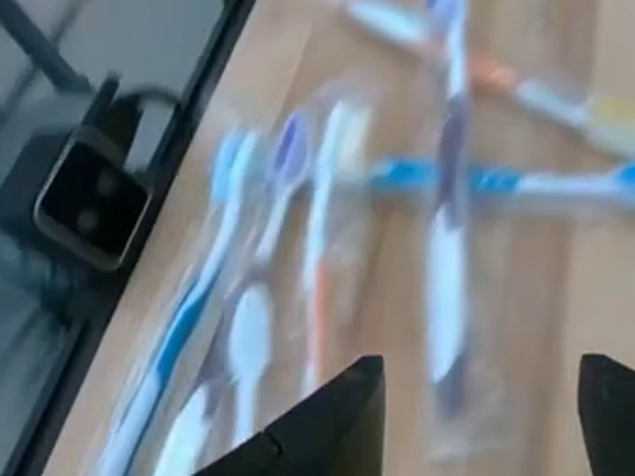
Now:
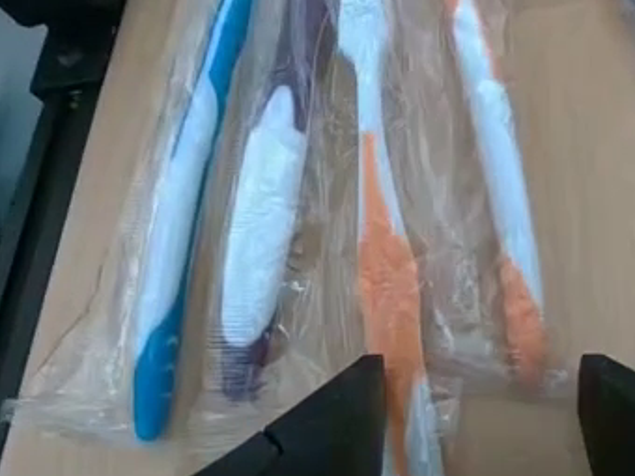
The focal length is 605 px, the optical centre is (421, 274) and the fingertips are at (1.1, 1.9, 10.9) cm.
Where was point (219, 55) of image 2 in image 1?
[166, 356]
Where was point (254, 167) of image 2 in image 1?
[176, 434]
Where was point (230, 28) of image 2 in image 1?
[175, 340]
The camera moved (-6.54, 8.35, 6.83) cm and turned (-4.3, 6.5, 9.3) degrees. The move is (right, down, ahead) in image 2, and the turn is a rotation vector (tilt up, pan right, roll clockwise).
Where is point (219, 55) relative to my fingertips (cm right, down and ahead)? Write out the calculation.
Same point in image 1: (166, 356)
Lens distortion: small
Without the rotation = (166, 356) rotated by (4.3, -6.5, -9.3) degrees = (98, 361)
Shift in y = 361 - 55 = 306 px
Pixels from centre = 361 - 274 = 87 px
Depth = (focal length · move down - pixels from centre · move ahead) / shift = (605 · 8.35 - 87 · 6.83) / 306 = (5051.75 - 594.21) / 306 = 4457.54 / 306 = 14.6 cm
Right of the camera = (x - centre x) · depth / focal length = (219 - 421) · 14.6 / 605 = -4.9 cm
Down from the camera = (y - centre y) · depth / focal length = (55 - 274) · 14.6 / 605 = -5.3 cm
Offset = (right, down, depth) - fingertips = (-4.9, -5.3, 14.6) - (1.1, 1.9, 10.9) = (-6.0, -7.2, 3.7) cm
Between the fingers? no
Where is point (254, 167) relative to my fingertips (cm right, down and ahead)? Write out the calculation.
Same point in image 1: (176, 434)
Lens distortion: small
Without the rotation = (176, 434) rotated by (4.3, -6.5, -9.3) degrees = (125, 437)
Shift in y = 437 - 167 = 270 px
Pixels from centre = 437 - 274 = 163 px
Depth = (focal length · move down - pixels from centre · move ahead) / shift = (605 · 8.35 - 163 · 6.83) / 270 = (5051.75 - 1113.29) / 270 = 3938.46 / 270 = 14.6 cm
Right of the camera = (x - centre x) · depth / focal length = (254 - 421) · 14.6 / 605 = -4.0 cm
Down from the camera = (y - centre y) · depth / focal length = (167 - 274) · 14.6 / 605 = -2.6 cm
Offset = (right, down, depth) - fingertips = (-4.0, -2.6, 14.6) - (1.1, 1.9, 10.9) = (-5.1, -4.5, 3.7) cm
Between the fingers? no
